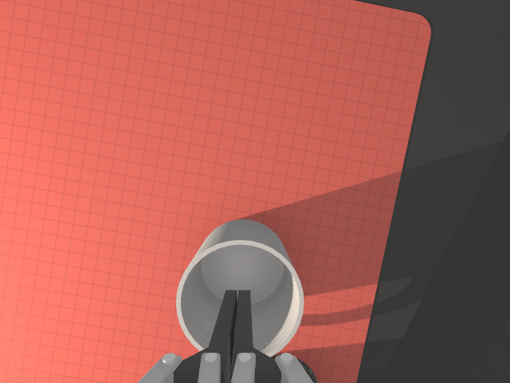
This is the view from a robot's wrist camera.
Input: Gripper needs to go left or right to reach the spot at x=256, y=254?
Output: right
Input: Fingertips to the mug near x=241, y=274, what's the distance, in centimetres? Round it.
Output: approx. 11 centimetres
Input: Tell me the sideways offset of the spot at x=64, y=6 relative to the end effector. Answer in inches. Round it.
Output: left by 6 inches
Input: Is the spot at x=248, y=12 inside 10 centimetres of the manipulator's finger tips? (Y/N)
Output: N
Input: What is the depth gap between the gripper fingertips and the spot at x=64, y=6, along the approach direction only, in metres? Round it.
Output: approx. 0.12 metres
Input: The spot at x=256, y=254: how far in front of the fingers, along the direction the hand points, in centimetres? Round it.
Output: approx. 11 centimetres
